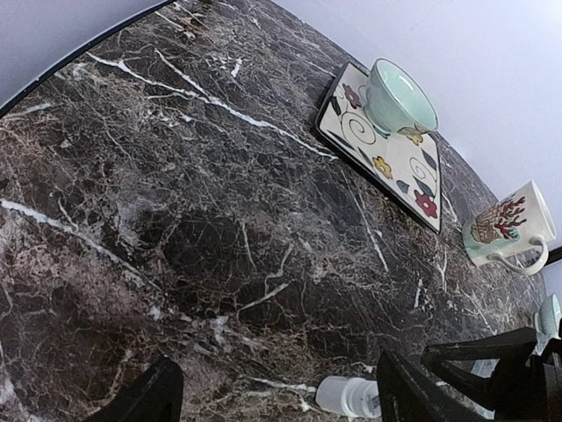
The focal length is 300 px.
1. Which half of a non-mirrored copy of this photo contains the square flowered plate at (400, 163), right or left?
right
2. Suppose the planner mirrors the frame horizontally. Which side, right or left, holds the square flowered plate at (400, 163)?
left
